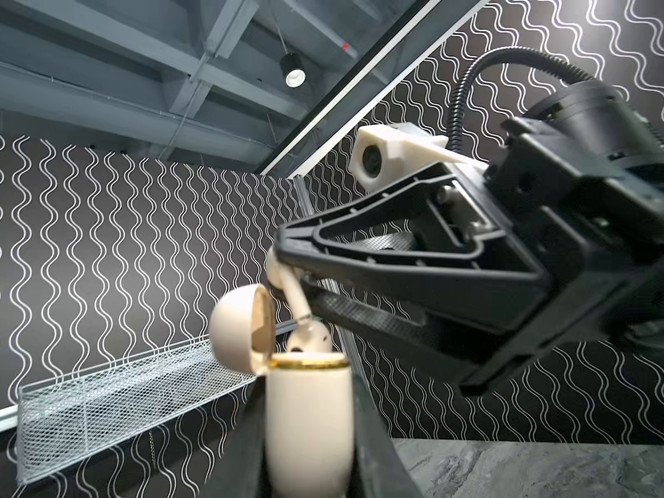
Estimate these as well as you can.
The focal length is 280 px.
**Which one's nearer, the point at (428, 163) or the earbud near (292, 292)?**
the earbud near (292, 292)

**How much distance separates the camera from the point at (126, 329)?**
59.5 cm

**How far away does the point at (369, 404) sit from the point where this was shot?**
8.0 cm

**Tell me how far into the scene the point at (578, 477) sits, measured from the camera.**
54.8 cm

